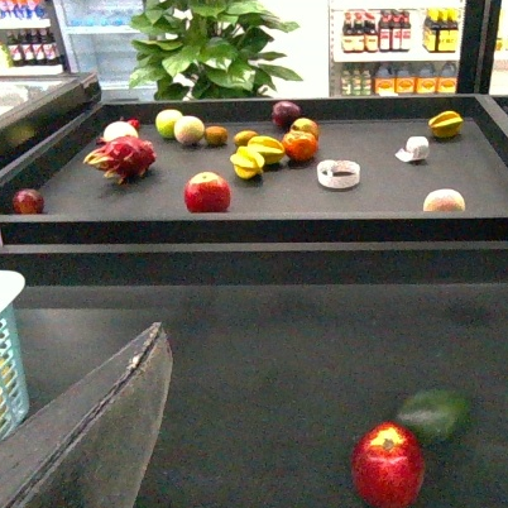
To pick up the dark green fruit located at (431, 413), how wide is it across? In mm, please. 58 mm
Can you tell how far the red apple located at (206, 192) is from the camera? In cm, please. 102.9 cm
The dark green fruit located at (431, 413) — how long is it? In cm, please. 8.6 cm
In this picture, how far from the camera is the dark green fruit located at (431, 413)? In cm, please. 57.2 cm
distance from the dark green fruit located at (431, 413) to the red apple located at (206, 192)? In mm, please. 647 mm
